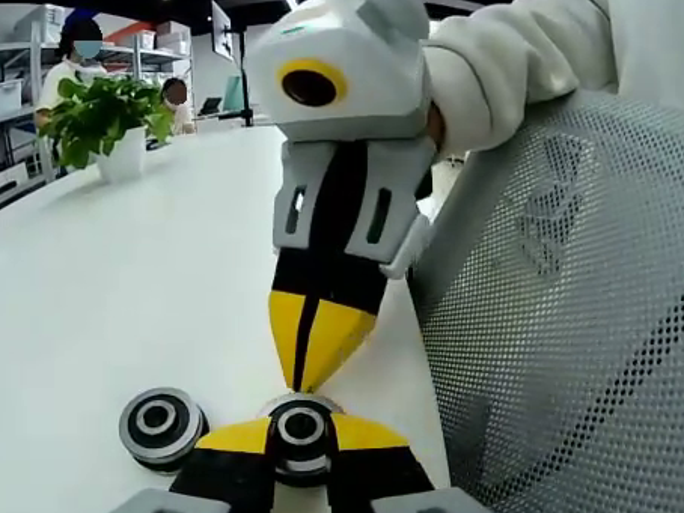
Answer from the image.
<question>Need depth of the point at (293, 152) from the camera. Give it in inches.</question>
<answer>6.7 in</answer>
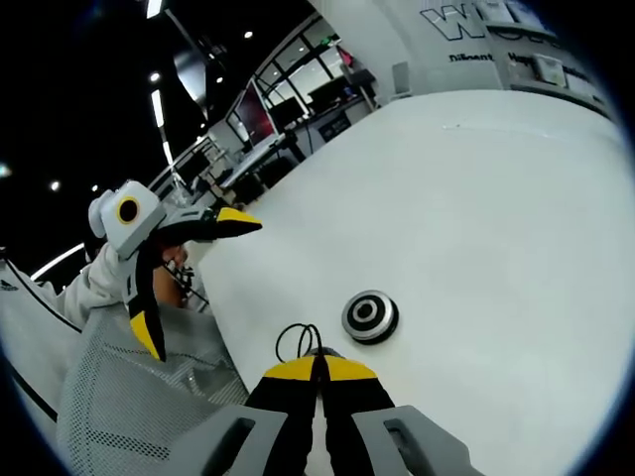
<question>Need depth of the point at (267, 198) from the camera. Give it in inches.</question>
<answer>21.5 in</answer>
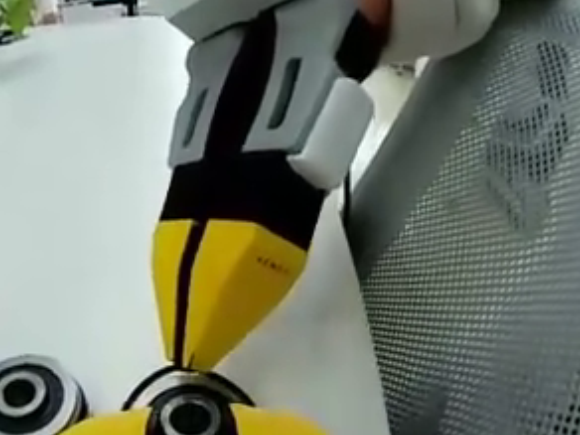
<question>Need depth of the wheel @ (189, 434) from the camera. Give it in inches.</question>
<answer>4.6 in</answer>
